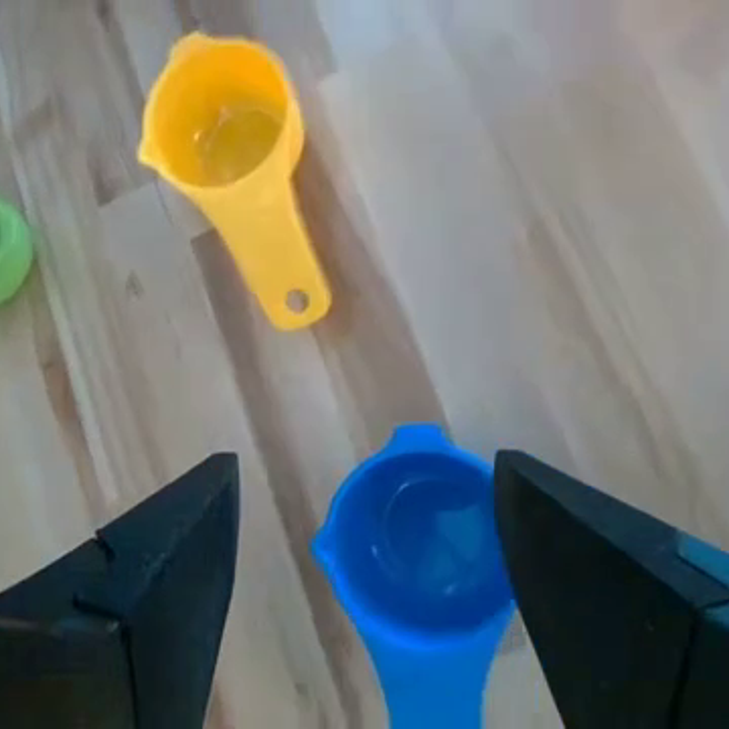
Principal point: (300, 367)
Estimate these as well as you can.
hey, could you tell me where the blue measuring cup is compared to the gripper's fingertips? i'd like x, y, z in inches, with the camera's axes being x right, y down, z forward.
[1.2, 2.3, 7.0]
